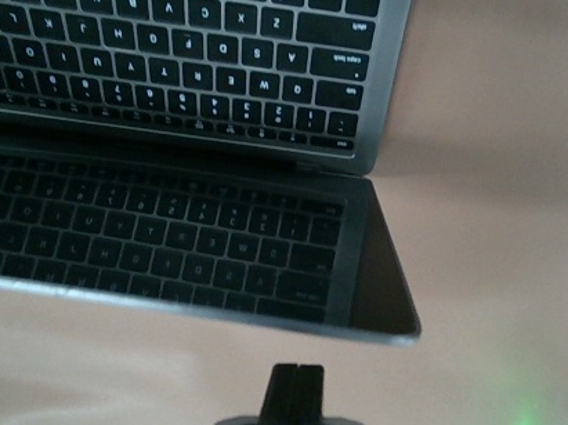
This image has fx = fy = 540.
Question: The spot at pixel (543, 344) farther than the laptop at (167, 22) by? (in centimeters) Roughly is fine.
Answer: roughly 14 centimetres

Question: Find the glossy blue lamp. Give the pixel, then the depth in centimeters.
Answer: no glossy blue lamp in view

